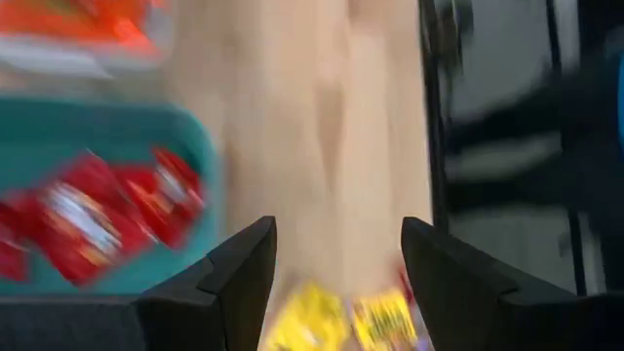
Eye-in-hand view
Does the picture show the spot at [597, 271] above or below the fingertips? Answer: Below
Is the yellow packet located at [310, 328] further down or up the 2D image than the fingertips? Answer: Down
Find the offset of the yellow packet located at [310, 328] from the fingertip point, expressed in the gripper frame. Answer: Left by 14 millimeters, down by 171 millimeters, forward by 127 millimeters
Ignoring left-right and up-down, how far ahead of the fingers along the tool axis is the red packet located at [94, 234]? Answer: 114 millimeters
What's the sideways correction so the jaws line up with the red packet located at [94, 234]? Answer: Left by 179 millimeters
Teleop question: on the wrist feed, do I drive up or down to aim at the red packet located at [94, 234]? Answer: Down
